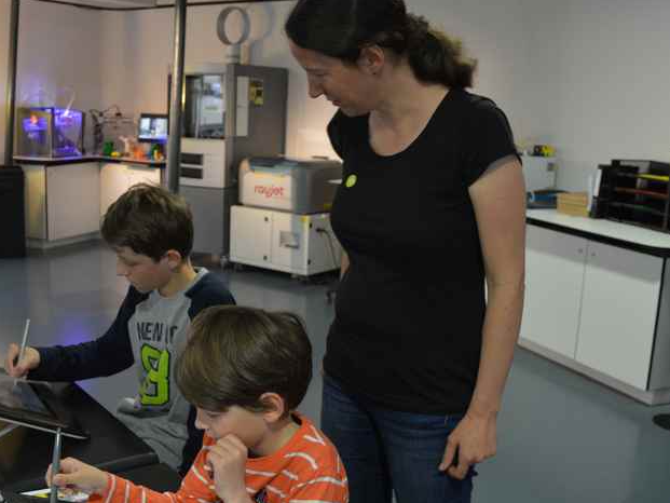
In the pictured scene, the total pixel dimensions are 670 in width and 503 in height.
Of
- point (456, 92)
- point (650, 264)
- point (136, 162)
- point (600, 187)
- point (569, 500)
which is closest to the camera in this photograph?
point (456, 92)

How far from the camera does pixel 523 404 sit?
4070 mm

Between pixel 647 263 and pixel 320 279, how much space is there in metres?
3.32

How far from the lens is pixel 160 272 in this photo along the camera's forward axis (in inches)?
75.2

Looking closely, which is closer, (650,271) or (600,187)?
(650,271)

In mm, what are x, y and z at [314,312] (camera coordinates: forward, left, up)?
(5796, 154, -456)

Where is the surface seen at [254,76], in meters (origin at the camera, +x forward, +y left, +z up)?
(7.21, 0.74, 1.60)

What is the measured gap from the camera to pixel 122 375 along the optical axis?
4.17m

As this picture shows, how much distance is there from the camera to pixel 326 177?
6.86 m

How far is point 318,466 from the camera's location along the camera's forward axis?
1.24m

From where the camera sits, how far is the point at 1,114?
7507 mm

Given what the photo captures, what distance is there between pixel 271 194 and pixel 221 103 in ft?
3.31

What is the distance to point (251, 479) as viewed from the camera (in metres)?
1.27

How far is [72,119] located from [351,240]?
7.36 metres

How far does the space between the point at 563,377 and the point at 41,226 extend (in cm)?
527

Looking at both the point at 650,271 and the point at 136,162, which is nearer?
the point at 650,271

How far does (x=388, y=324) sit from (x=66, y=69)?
7785mm

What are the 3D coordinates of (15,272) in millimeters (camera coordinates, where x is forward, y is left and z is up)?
(6611, 2741, -181)

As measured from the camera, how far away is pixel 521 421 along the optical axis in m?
3.83

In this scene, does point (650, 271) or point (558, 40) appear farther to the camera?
point (558, 40)

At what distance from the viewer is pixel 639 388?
4144 millimetres

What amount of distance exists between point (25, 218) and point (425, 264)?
6.79 meters

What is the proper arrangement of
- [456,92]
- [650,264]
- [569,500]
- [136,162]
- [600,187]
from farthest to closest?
[136,162]
[600,187]
[650,264]
[569,500]
[456,92]
